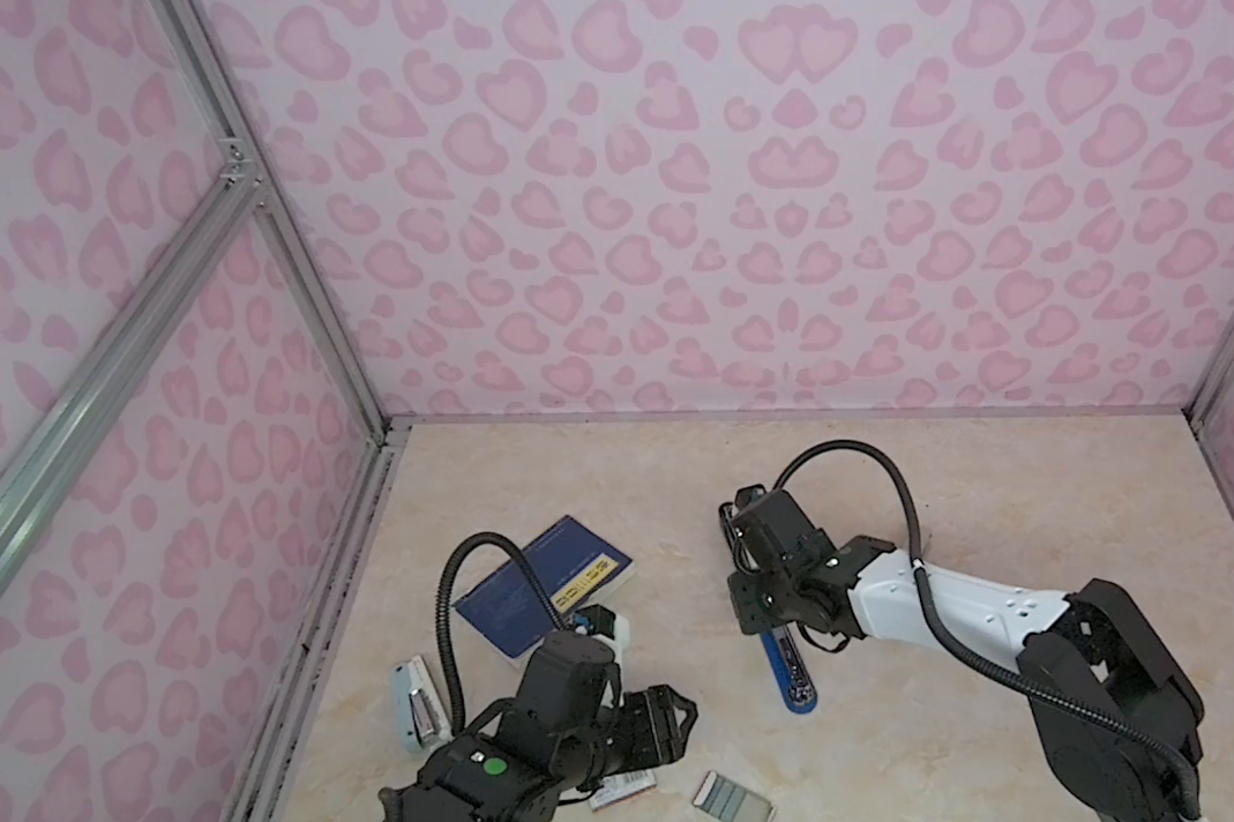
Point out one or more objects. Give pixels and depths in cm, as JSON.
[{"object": "staple tray with staples", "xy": [743, 811], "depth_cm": 87.4}, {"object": "red white staple box", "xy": [614, 789], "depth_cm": 88.3}, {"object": "dark blue booklet", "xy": [578, 567], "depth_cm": 105.0}, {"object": "small white clip object", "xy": [419, 702], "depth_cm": 94.6}, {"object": "aluminium diagonal frame bar", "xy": [222, 204], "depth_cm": 87.9}]
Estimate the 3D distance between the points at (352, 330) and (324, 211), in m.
0.179
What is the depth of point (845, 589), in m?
0.703
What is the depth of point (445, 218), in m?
1.019
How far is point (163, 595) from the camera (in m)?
0.833
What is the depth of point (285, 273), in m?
1.030
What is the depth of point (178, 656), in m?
0.856
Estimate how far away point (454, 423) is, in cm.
123.0
